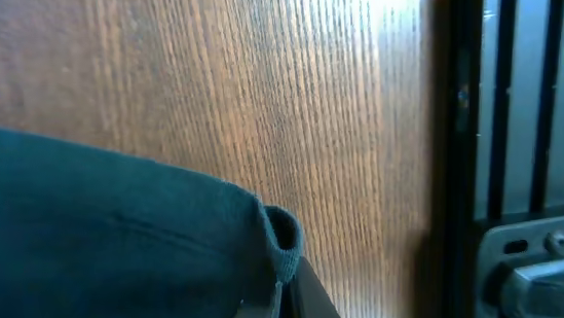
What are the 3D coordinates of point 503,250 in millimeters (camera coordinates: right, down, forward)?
(91, 37, 135)

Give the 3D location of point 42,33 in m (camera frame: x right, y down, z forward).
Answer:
(-0.085, -0.045, 0.117)

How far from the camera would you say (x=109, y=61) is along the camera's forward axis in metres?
0.12

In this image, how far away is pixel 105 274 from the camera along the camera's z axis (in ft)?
0.47

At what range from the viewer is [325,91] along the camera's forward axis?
13.6 centimetres

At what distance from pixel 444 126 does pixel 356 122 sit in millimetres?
41

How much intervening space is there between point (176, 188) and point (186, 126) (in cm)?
2.6

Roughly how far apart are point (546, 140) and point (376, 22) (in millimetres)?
85

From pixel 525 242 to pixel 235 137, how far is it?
0.13 m

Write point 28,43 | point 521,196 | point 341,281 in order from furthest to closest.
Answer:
point 341,281, point 521,196, point 28,43

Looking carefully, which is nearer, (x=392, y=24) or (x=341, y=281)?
(x=392, y=24)

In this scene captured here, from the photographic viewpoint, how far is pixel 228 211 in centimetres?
14.1

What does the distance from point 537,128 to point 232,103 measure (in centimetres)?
12.4

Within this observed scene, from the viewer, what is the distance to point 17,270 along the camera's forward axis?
0.457 feet

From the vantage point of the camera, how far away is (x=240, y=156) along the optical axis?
138 mm

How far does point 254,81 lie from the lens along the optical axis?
0.431 feet

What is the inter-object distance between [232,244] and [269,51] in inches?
3.21

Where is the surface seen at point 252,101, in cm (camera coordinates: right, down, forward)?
(-1.2, -2.3, 13.3)

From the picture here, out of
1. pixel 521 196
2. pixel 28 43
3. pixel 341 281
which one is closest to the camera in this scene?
pixel 28 43

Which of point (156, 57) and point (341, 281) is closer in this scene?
point (156, 57)

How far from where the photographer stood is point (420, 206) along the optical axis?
157 millimetres

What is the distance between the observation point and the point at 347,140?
0.470 ft
